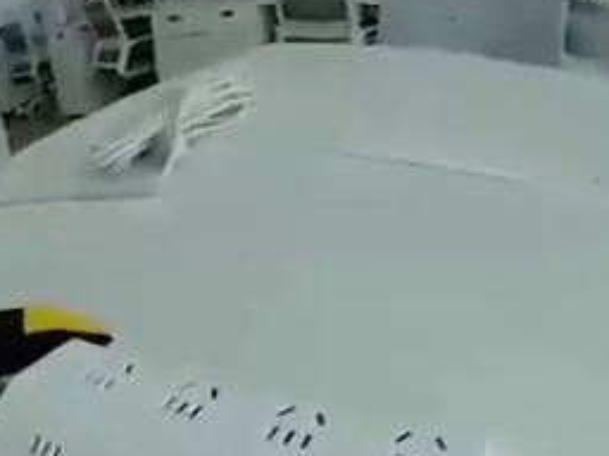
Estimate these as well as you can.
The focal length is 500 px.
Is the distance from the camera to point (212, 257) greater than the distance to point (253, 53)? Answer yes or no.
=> No.
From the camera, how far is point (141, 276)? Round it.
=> Approx. 32 centimetres.
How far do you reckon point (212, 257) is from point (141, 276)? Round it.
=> Approx. 5 centimetres.
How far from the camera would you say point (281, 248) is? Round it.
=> Approx. 33 centimetres.
